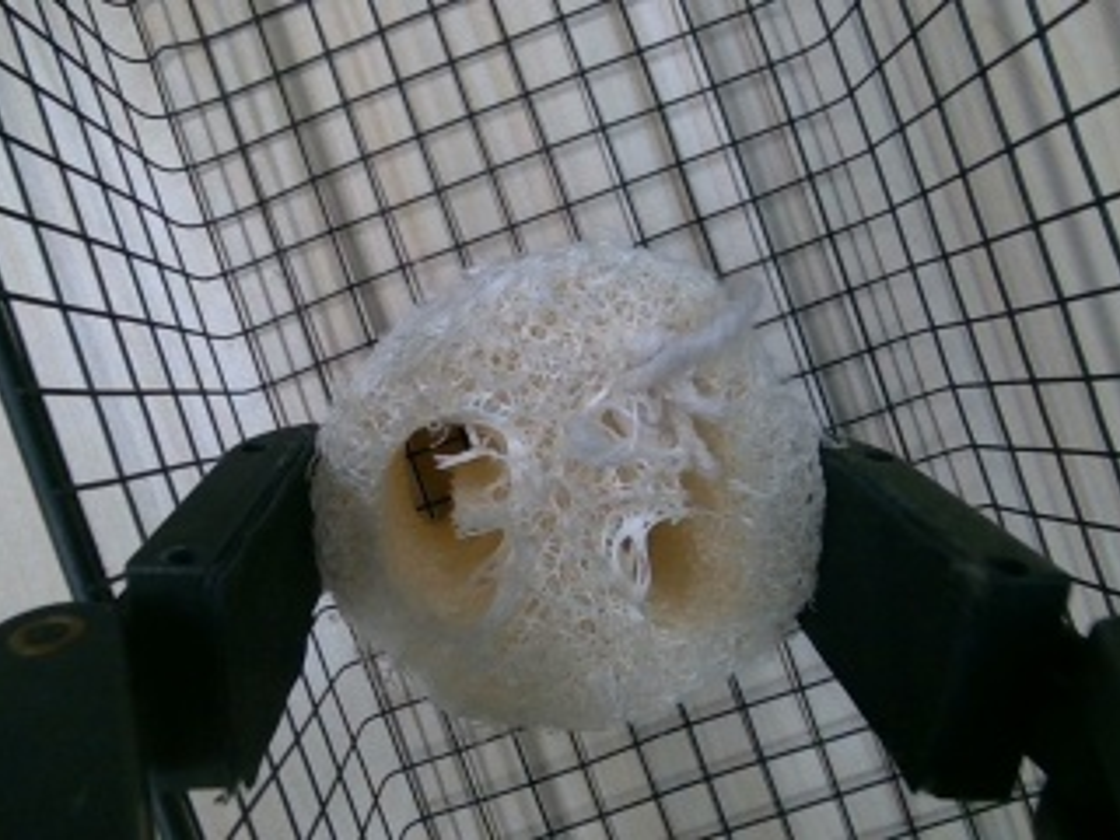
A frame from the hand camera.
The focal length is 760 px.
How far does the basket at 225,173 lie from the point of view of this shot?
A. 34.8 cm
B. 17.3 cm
B
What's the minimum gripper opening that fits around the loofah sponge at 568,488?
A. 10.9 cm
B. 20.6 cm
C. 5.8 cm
C
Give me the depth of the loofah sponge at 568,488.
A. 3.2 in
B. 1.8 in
A
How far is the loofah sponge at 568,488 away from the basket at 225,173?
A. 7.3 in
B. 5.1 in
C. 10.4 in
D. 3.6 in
B
